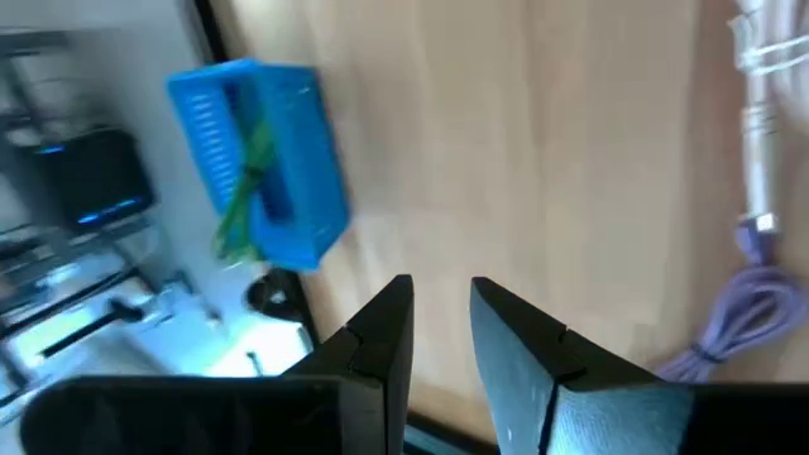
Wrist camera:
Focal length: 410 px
**The small blue slotted basket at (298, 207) left of the gripper?**
Yes

**Robot self-check: advance 40 cm in gripper direction; still short of the small blue slotted basket?**
No

